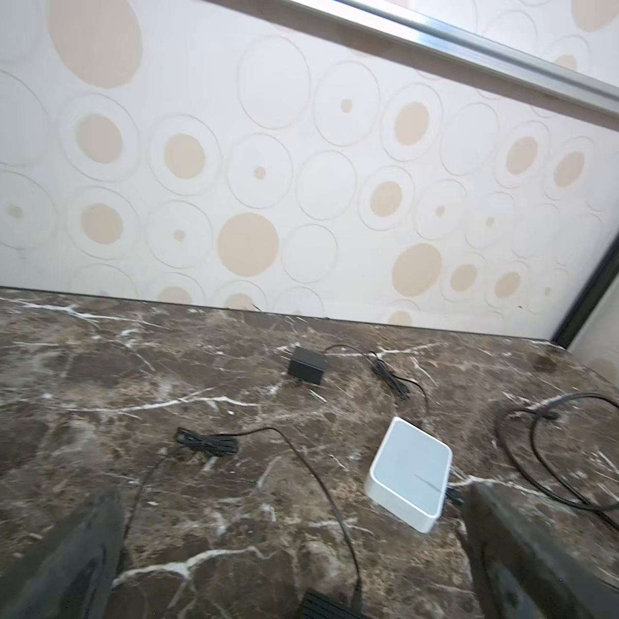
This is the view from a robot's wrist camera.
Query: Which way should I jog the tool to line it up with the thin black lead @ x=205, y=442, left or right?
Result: left
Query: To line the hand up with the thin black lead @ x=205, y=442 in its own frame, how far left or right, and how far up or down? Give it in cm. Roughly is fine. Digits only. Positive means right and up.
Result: (-8, -17)
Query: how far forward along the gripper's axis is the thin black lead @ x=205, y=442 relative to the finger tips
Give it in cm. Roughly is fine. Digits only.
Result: 19
